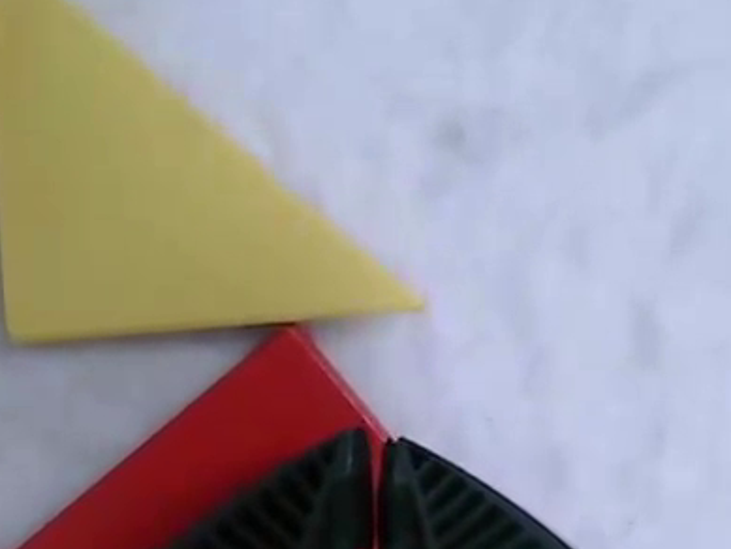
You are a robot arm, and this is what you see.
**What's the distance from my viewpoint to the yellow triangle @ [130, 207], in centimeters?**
About 14.5 cm

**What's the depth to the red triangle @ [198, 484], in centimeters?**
About 14.3 cm

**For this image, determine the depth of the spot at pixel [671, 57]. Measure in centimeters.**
About 14.8 cm

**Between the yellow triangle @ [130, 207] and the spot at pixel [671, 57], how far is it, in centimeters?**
About 9.6 cm

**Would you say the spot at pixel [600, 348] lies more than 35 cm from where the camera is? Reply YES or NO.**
NO

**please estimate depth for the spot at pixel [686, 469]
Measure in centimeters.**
About 14.2 cm

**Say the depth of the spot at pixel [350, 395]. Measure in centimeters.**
About 14.2 cm

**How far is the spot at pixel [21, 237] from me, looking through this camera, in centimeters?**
About 14.6 cm

